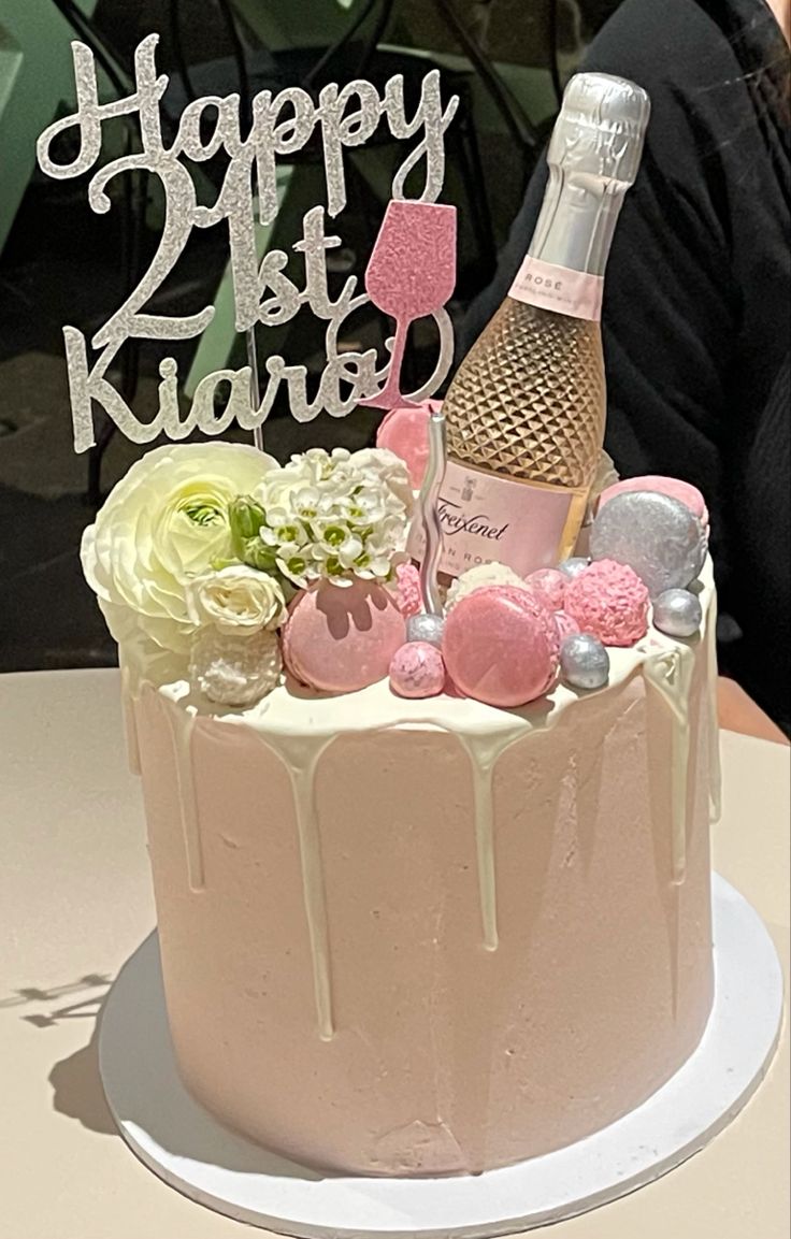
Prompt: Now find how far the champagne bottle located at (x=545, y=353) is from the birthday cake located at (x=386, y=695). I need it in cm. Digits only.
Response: 11.9

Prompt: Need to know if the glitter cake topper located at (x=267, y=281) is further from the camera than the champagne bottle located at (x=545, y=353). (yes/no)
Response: Yes.

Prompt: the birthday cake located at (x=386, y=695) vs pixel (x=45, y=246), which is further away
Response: pixel (x=45, y=246)

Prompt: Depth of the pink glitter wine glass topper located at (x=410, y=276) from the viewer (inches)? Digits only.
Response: 24.8

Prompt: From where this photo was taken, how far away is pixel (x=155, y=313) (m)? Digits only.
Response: 0.794

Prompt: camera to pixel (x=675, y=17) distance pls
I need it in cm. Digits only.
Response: 89.6

